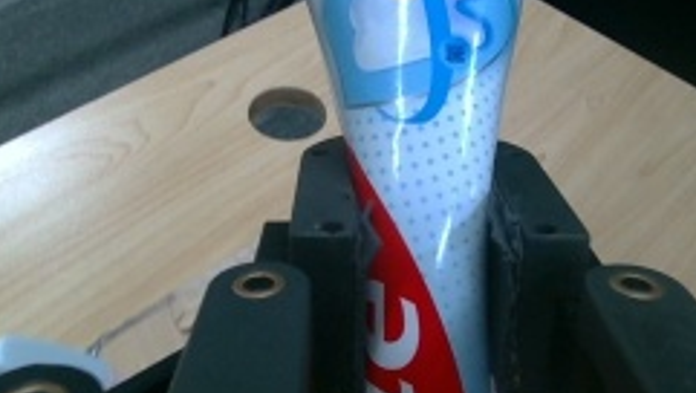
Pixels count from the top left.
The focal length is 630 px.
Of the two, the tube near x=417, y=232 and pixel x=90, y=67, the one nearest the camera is the tube near x=417, y=232.
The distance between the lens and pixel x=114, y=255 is 32 cm.
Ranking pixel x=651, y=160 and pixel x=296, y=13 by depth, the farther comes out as pixel x=296, y=13.
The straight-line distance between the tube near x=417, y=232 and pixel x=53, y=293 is 26 cm.
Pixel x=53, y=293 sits 30 cm from the camera.
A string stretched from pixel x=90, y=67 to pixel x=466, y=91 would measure 134 cm.
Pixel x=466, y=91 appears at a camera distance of 9 cm.
